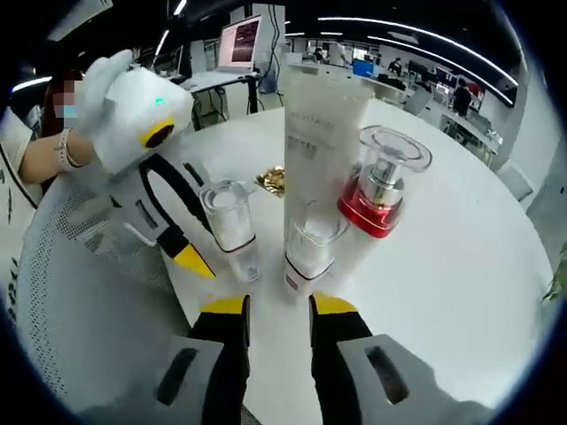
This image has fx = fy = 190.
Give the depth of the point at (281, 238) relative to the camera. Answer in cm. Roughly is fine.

About 23 centimetres.

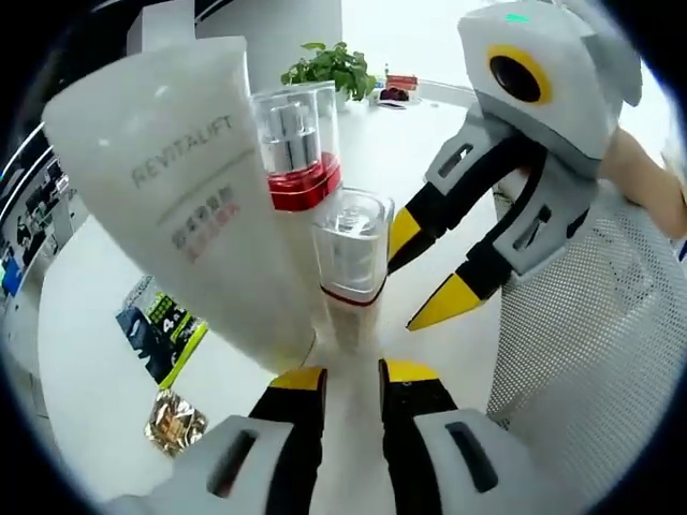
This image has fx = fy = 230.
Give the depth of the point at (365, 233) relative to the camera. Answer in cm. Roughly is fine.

About 8 centimetres.

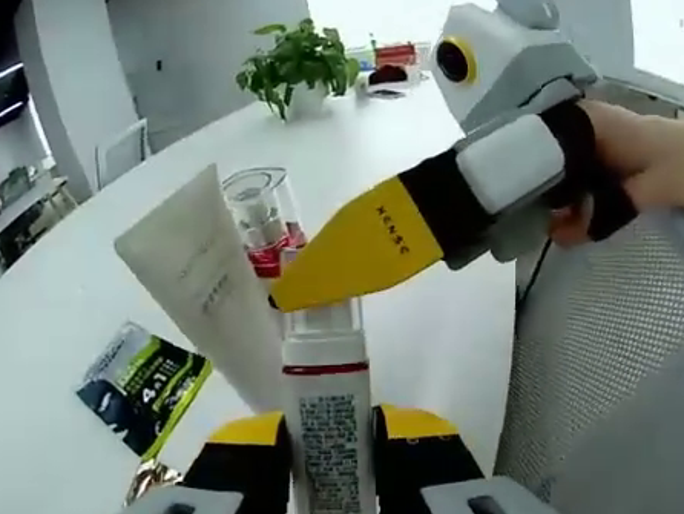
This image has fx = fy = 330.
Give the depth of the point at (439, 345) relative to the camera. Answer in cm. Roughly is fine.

About 25 centimetres.

